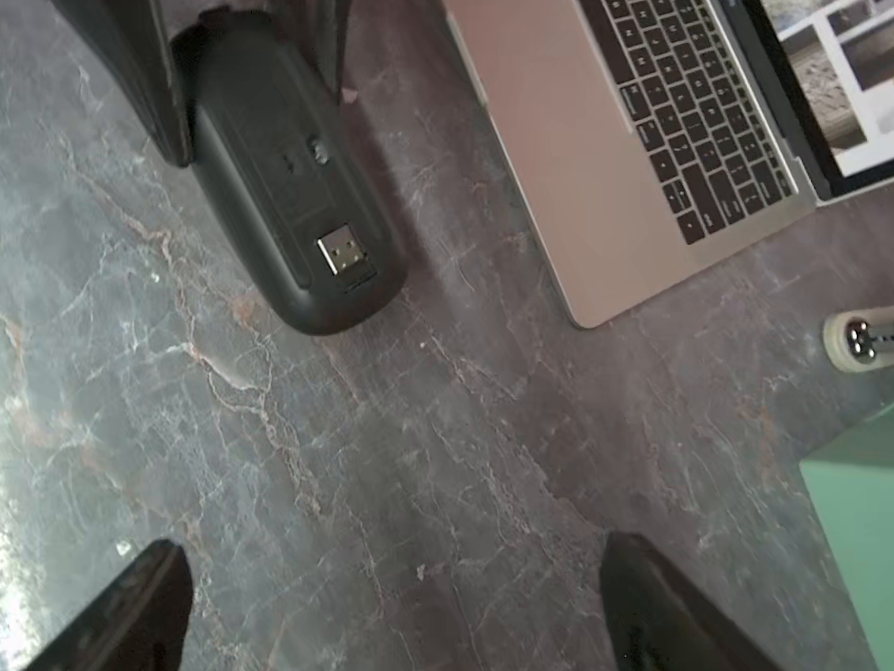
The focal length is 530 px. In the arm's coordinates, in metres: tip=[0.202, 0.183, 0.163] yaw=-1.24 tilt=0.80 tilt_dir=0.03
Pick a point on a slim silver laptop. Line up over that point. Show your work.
Slim silver laptop: at (587, 49)
Going straight down, the gripper lands at: (294, 490)
Error right in the image: about 0.161 m
Error up in the image: about 0.234 m
Image right, in the arm's axes = (cos(yaw), sin(yaw)) = (cos(-1.24), sin(-1.24)) = (0.325, -0.946)
Image up, in the arm's axes = (-sin(yaw), cos(yaw)) = (0.946, 0.325)
Move = error right * image right + error up * image up = 0.161 * (0.325, -0.946) + 0.234 * (0.946, 0.325) = (0.274, -0.076) m
Goal = tip + move = (0.202, 0.183) + (0.274, -0.076) = (0.476, 0.107) m
Length of the move = sqrt(0.274^2 + (-0.076)^2) = 0.284 m
Already lined up (within 0.02 m)? 0.284 >= 0.02, so no
